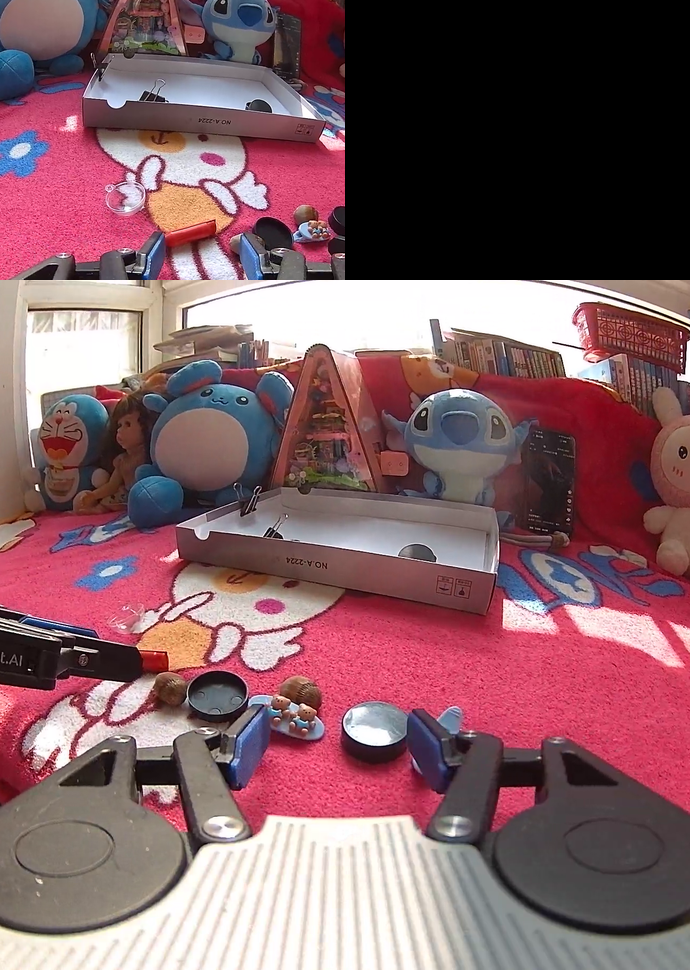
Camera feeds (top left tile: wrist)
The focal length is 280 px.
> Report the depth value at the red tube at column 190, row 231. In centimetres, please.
roughly 18.2 centimetres
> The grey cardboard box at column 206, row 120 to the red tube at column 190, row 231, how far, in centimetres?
roughly 15.4 centimetres
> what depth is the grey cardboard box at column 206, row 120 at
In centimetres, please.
roughly 30.8 centimetres
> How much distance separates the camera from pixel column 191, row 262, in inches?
roughly 6.7 inches
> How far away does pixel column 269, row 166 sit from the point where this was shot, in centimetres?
roughly 28.1 centimetres
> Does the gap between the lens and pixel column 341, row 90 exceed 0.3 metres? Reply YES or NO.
YES
